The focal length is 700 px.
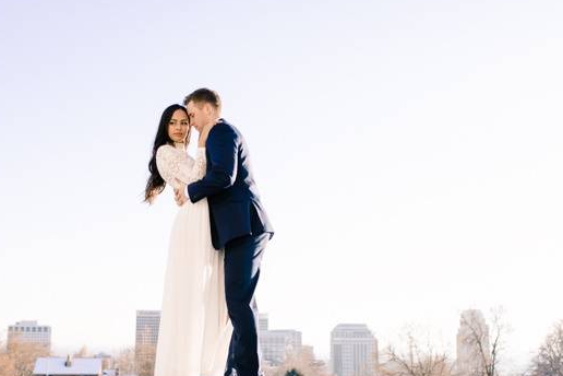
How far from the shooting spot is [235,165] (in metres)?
4.48

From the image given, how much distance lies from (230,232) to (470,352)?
4999 centimetres

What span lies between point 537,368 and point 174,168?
4468 cm

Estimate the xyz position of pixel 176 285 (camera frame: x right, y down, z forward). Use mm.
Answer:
(-689, 639, 4535)

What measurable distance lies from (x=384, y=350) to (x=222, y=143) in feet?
165

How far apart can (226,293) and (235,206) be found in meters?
0.56

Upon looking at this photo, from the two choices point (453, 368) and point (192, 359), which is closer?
point (192, 359)

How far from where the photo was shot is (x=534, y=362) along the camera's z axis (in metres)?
45.2

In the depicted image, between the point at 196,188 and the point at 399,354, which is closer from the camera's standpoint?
the point at 196,188

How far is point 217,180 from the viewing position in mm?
4412

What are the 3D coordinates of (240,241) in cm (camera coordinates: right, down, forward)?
(-27, 34, 449)

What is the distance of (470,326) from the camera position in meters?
47.8

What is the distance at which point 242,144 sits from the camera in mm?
4712

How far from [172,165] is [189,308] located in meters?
0.96

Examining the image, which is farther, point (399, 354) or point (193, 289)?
point (399, 354)

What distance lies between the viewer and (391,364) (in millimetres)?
54539

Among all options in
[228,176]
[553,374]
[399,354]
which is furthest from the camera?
[399,354]

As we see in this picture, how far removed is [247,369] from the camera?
170 inches

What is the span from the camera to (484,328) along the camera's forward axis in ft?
161

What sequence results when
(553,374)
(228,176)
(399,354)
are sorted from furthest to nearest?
1. (399,354)
2. (553,374)
3. (228,176)

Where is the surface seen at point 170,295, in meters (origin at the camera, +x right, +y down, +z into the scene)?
(-0.73, 0.70, 4.54)

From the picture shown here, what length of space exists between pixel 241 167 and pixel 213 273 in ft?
2.39

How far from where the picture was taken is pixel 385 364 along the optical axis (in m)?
53.5
